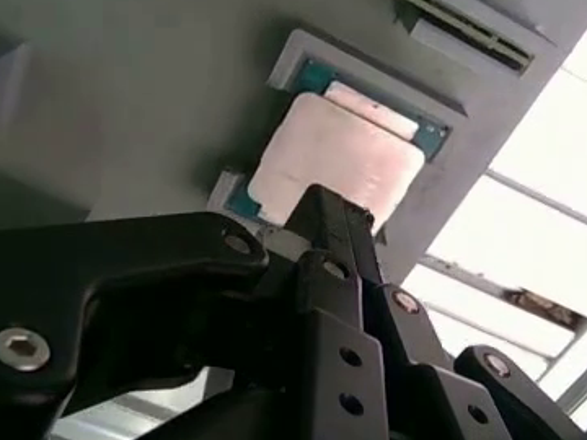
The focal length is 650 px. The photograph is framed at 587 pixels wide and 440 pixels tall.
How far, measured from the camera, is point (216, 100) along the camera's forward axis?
0.199 meters

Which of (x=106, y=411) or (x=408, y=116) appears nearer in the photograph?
(x=408, y=116)

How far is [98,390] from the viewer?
100 millimetres

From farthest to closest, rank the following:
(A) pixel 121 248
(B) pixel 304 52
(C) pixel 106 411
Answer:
(C) pixel 106 411
(B) pixel 304 52
(A) pixel 121 248

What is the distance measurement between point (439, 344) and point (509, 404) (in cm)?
1.8

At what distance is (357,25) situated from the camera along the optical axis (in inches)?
7.37

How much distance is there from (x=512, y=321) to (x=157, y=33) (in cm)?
16.3

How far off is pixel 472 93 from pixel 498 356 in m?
0.095

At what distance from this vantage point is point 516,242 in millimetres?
227

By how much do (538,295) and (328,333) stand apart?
16.7 cm

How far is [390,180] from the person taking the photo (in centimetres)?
19.4

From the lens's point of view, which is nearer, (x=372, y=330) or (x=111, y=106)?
(x=372, y=330)

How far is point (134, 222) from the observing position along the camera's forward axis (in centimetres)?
10.8

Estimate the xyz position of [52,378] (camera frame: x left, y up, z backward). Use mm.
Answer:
(26, -17, -70)

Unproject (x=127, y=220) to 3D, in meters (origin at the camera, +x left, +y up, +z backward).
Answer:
(0.028, 0.000, -0.108)

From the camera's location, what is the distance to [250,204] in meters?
0.203

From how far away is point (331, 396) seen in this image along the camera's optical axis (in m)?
0.083

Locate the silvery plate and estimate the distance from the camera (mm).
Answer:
[343, 154], 190 mm
